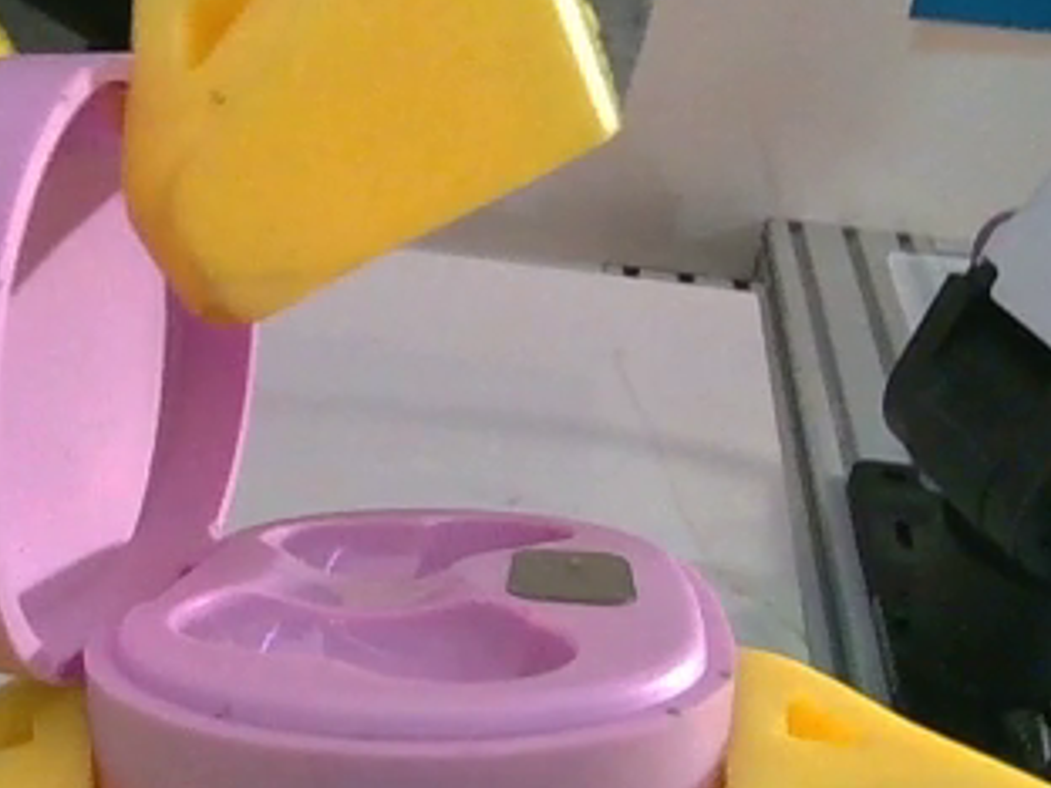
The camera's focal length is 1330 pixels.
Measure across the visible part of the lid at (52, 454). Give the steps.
True span ≈ 3.6 cm
Edges: (52, 58), (52, 678)
Apparent span = 678 − 58 = 620 px
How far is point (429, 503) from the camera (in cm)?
52.9
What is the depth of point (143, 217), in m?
0.079
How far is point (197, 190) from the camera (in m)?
0.078
